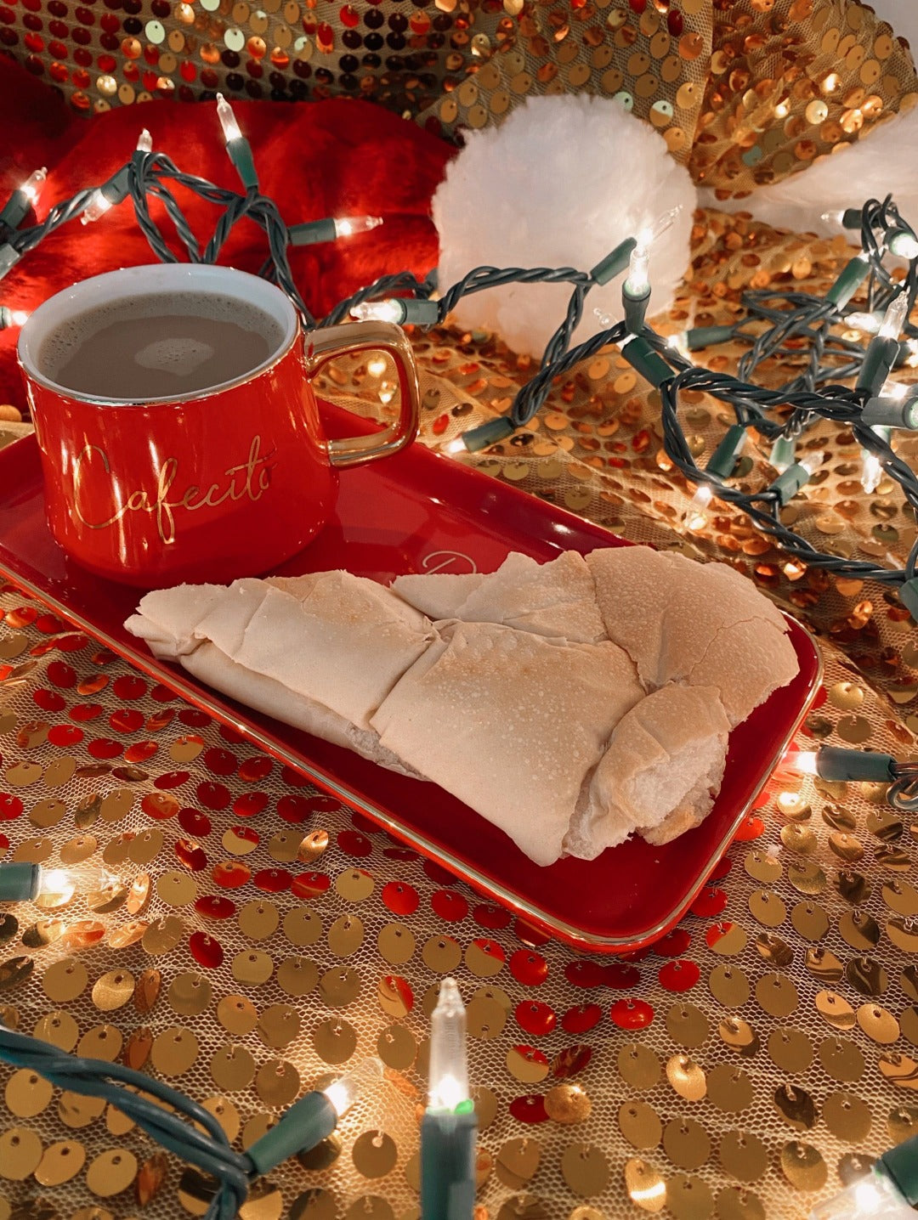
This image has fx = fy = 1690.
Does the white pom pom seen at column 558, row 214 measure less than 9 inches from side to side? yes
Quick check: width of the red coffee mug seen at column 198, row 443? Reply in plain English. The estimated width of the red coffee mug seen at column 198, row 443 is 3.8 inches.
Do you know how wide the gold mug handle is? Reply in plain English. The gold mug handle has a width of 1.3 inches.
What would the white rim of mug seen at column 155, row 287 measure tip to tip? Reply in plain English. Along its longest axis, the white rim of mug seen at column 155, row 287 measures 3.3 inches.
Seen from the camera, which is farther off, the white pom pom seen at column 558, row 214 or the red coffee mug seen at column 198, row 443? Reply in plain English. Measured from the camera, the farther of the white pom pom seen at column 558, row 214 and the red coffee mug seen at column 198, row 443 is the white pom pom.
